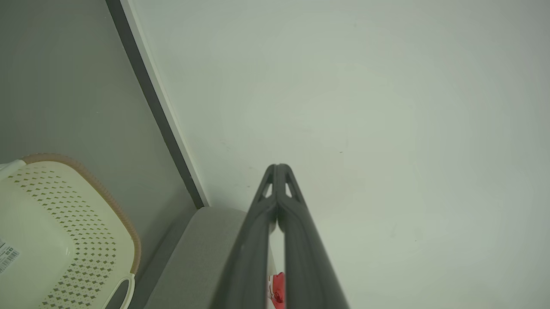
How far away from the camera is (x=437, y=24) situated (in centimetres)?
41.3

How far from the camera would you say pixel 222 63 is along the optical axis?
52.4 centimetres

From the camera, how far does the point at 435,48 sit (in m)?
0.436

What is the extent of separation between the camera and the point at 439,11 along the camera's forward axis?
0.395 m

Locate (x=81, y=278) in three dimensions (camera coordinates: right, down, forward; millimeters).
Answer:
(-380, 224, 380)

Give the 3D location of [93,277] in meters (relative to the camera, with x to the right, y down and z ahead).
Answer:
(-0.351, 0.218, 0.376)

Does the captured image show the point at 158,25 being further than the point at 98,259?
Yes

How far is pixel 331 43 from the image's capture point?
0.462m

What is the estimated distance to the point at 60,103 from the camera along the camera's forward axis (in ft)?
1.318

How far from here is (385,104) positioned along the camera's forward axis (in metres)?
0.506

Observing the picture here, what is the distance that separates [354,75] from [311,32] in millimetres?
140

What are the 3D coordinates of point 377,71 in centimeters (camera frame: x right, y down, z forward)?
(23.4, -21.5, 47.3)

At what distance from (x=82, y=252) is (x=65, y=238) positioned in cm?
4.2

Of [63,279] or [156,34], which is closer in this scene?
[63,279]

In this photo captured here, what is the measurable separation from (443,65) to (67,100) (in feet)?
2.680

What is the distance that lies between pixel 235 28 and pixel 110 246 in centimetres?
53.4

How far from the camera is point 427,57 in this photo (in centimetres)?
44.7

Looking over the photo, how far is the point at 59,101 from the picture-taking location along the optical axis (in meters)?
0.399

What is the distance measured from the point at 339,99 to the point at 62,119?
2.029 ft

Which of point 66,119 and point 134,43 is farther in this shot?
point 134,43

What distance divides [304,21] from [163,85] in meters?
0.410
